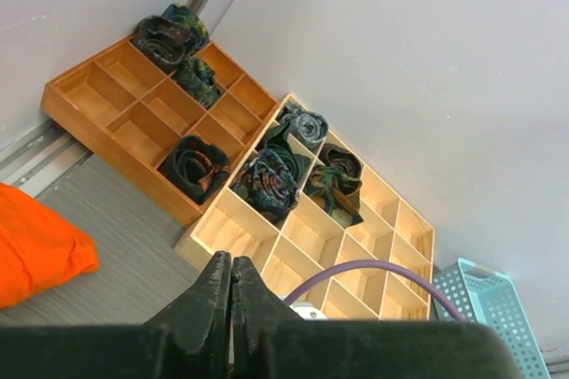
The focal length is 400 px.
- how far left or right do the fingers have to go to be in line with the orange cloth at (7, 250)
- 21.7 cm to the left, more or less.
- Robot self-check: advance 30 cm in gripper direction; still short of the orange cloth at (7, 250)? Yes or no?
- no
